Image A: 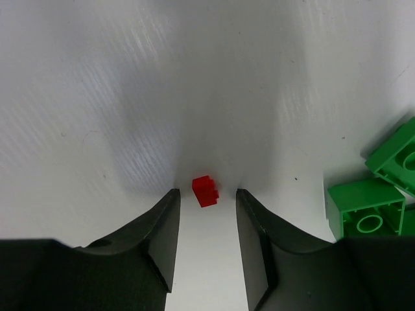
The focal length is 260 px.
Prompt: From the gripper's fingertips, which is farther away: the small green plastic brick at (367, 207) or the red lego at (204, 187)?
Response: The small green plastic brick

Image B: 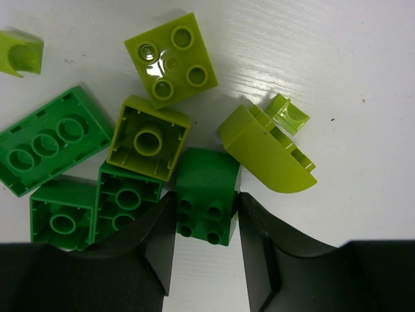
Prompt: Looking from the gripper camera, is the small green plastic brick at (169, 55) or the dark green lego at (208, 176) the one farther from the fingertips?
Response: The small green plastic brick

